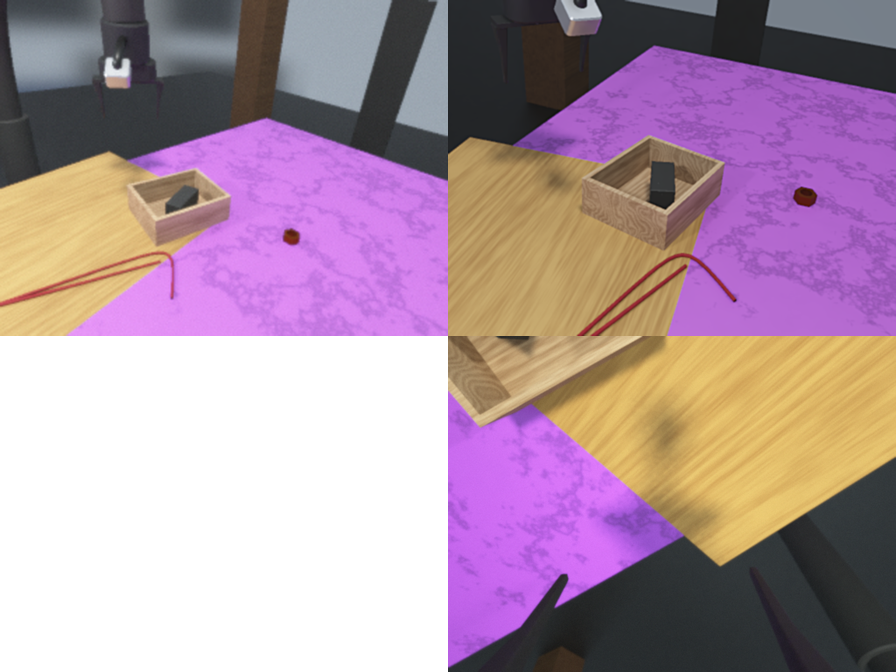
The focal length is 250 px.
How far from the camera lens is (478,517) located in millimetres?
269

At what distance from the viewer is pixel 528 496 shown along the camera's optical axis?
0.841ft

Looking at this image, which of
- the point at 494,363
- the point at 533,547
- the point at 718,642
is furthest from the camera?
the point at 718,642

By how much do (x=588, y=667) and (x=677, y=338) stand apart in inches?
106.42

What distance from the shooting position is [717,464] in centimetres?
24.1

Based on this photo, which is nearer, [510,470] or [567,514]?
[510,470]

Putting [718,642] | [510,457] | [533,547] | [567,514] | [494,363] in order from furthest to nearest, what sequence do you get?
[718,642]
[533,547]
[567,514]
[510,457]
[494,363]

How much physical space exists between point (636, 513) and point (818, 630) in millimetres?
2327

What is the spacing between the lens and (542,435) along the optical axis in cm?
22.4

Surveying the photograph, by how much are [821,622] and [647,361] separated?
2.34 metres

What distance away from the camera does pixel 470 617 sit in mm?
358

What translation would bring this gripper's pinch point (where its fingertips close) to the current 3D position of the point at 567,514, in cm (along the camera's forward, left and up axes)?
(13.7, 10.3, 2.5)

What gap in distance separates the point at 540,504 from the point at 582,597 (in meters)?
1.70

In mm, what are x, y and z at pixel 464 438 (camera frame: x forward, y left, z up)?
(225, 183, 58)

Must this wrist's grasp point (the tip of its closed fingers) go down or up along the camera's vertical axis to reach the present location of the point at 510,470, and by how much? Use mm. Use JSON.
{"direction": "up", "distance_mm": 68}

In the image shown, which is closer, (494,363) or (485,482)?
(494,363)

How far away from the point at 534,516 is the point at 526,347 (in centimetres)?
15.8

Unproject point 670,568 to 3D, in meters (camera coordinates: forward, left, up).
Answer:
(1.623, 0.007, -0.413)

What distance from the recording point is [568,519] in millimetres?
272

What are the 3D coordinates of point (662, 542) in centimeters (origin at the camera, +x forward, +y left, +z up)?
(29.1, 1.1, -4.4)

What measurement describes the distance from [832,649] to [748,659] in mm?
714

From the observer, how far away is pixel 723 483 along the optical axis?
0.25m

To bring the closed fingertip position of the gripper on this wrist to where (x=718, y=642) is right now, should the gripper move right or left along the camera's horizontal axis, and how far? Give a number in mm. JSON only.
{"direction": "right", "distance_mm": 386}

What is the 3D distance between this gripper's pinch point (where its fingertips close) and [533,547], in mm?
222

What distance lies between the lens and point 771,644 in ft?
6.89

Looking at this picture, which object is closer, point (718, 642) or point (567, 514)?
point (567, 514)

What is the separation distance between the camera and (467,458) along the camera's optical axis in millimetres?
234
